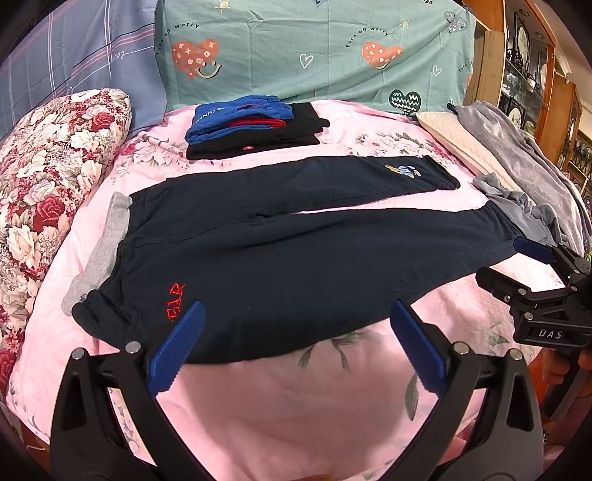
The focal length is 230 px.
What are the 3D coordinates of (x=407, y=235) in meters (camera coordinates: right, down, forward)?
(0.143, -0.001, 0.268)

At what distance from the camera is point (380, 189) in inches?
13.88

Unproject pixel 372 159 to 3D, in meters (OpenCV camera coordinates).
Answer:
(0.158, -0.157, 0.435)

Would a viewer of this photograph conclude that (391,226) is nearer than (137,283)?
No

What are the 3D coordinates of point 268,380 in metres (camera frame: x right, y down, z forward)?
(-0.020, 0.107, 0.143)

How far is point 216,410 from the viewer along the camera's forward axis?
121mm

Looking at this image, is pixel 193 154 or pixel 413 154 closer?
pixel 193 154

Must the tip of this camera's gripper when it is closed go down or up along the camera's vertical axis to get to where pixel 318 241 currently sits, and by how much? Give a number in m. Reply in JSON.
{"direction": "up", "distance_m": 0.028}

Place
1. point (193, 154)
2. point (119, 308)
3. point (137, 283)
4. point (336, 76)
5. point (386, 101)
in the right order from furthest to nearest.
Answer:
point (386, 101) > point (336, 76) > point (193, 154) > point (137, 283) > point (119, 308)

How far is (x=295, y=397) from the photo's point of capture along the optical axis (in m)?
0.134

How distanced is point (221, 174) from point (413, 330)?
348 mm

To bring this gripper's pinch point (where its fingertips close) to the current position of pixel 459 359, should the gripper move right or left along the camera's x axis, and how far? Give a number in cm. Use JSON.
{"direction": "right", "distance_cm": 5.8}

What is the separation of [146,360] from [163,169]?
1.377 ft

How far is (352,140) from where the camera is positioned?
1.670 ft

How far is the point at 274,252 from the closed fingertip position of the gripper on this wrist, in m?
0.109

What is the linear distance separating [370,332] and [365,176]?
28.4 cm

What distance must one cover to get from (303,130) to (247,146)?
0.131 m

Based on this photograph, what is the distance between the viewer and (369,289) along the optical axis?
205mm

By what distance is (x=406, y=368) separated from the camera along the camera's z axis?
14.6 centimetres

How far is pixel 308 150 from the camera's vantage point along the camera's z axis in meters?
0.445

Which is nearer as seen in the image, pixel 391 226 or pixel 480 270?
pixel 480 270

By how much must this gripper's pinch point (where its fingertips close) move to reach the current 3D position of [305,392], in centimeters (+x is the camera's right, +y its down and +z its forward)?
(0.7, 7.9, 0.7)

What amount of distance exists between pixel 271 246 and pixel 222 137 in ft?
0.972

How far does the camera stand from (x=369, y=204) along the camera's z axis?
33.7 cm

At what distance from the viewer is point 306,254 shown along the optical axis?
0.235 meters

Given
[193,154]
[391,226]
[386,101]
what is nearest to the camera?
[391,226]

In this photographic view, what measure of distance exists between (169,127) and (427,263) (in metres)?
0.655
